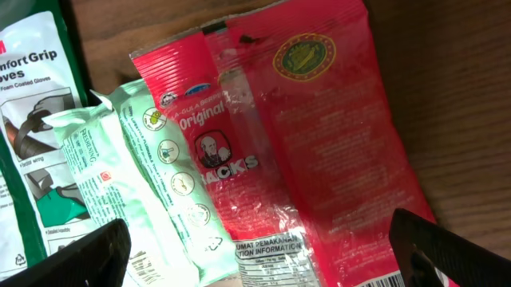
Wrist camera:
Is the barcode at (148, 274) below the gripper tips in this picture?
Yes.
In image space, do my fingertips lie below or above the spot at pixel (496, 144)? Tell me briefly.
In the picture, the fingertips are below the spot at pixel (496, 144).
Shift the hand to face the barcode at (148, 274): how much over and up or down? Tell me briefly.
Jog 2.4 in to the left and 2.4 in down.
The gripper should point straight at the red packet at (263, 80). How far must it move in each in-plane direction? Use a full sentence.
Move 0.2 in to the right and 1.9 in up to align with the red packet at (263, 80).
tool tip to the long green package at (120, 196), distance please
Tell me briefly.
Something like 3.5 in.
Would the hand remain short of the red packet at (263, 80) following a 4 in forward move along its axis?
no
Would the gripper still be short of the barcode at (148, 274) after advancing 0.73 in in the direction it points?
yes
